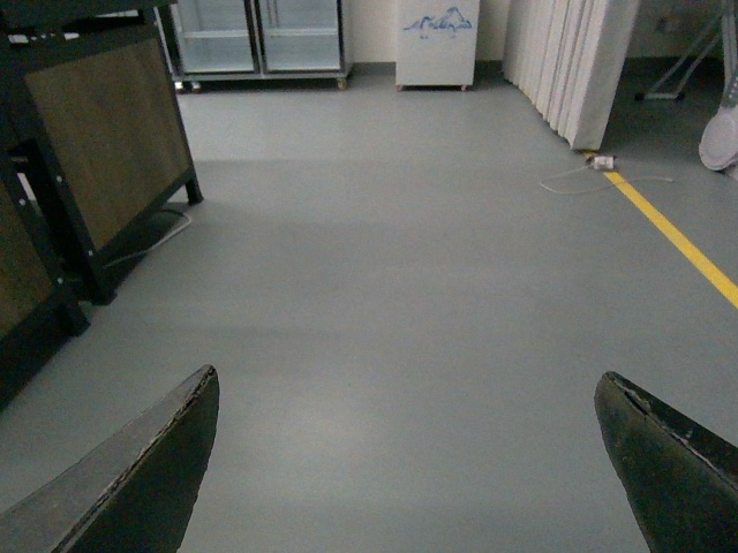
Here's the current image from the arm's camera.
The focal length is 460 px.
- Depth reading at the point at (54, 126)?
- 105.1 centimetres
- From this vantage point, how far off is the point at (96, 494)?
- 6.3 centimetres
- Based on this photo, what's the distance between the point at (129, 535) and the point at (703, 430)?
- 9.6 centimetres
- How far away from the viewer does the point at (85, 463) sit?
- 6.9 centimetres
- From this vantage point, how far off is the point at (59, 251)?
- 114.3 centimetres
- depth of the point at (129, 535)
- 6.9 centimetres
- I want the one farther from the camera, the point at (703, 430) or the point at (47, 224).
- the point at (47, 224)
